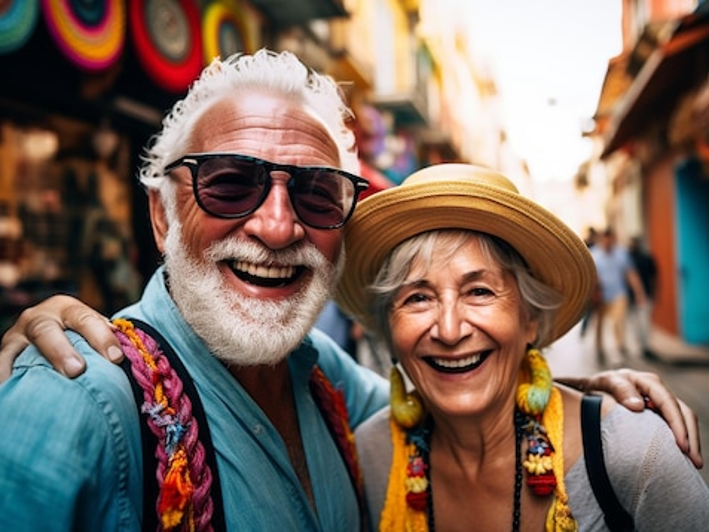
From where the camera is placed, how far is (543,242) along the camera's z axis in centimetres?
180

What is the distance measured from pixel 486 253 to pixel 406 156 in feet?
47.5

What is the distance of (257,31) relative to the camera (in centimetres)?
891

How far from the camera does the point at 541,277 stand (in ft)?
6.37

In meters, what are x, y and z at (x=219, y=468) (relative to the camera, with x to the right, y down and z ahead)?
(-0.31, 0.46, 1.31)

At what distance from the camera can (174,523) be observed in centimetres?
114

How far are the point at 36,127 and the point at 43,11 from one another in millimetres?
1694

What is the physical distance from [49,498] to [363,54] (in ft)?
49.0

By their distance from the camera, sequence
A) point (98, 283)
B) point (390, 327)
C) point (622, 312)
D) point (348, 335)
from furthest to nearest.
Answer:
point (622, 312), point (98, 283), point (348, 335), point (390, 327)

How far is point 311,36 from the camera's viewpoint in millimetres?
10797

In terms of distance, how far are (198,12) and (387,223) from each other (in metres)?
5.88

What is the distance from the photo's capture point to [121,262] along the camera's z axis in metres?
6.58

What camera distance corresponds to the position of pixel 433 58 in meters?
24.1

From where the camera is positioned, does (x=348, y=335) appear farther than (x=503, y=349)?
Yes

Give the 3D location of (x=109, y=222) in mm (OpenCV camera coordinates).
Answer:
(-2809, -503, 6573)

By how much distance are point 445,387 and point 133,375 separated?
3.02ft

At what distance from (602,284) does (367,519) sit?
7.77 metres

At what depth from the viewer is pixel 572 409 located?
1.79 meters

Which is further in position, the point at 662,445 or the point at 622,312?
the point at 622,312

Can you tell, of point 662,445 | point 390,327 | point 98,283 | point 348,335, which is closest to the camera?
point 662,445

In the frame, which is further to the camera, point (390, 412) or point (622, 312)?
point (622, 312)

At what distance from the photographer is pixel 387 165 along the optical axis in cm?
1307

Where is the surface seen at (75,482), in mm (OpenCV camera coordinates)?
(-493, 382, 1012)
